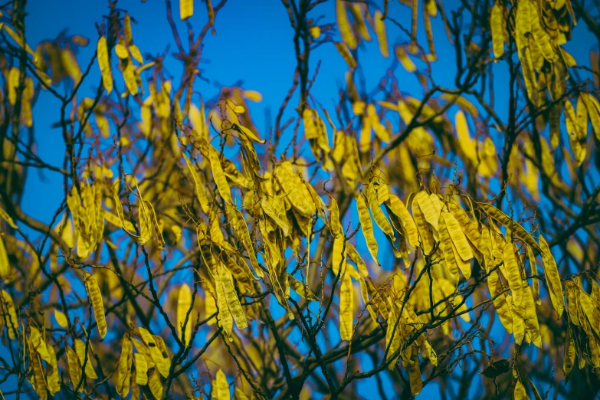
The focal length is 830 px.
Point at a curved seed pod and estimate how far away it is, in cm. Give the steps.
Location: (552, 277)
Opposite edges: (540, 234), (562, 315)
Apparent size = √((562 - 540)² + (315 - 234)²) = 84 px
True size ≈ 14.0 cm
Depth = focal length × true size / apparent size = 830 × 14.0 / 84 = 138.3 cm
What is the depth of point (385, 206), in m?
1.462
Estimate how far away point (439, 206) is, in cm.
141.4
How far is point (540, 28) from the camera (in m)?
1.727
